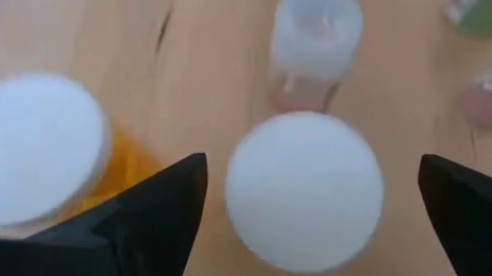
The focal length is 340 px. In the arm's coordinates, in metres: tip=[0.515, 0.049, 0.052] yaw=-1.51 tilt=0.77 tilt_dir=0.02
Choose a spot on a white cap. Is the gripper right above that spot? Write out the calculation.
White cap: pixel (24, 151)
Going straight down, the gripper lands at: (309, 176)
Offset right in the picture ≈ -0.079 m
Offset up in the picture ≈ 0.003 m
Picture right, in the arm's axes = (cos(yaw), sin(yaw)) = (cos(-1.51), sin(-1.51)) = (0.061, -0.998)
Picture up, in the arm's axes = (-sin(yaw), cos(yaw)) = (0.998, 0.061)
Move = offset right × picture right + offset up × picture up = -0.079 × (0.061, -0.998) + 0.003 × (0.998, 0.061) = (-0.002, 0.079) m
New position = tip + move = (0.515, 0.049) + (-0.002, 0.079) = (0.513, 0.128) m
Distance to move = √((-0.002)² + 0.079²) = 0.079 m
Lined up (within 0.02 m)? 0.079 ≥ 0.02, so no
